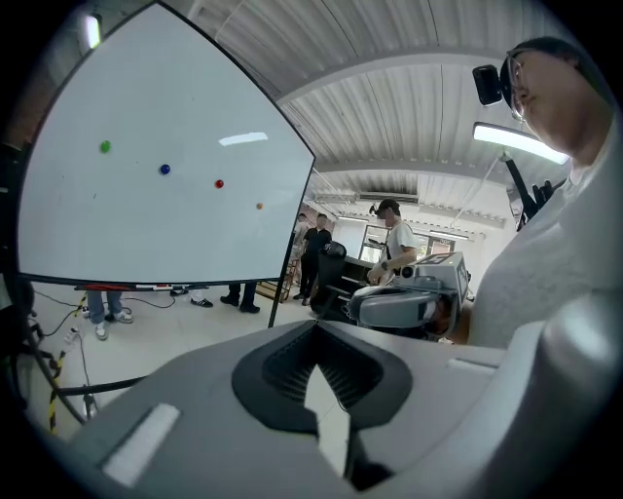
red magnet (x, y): column 219, row 183
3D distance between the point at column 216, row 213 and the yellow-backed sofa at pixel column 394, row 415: no yellow-backed sofa visible
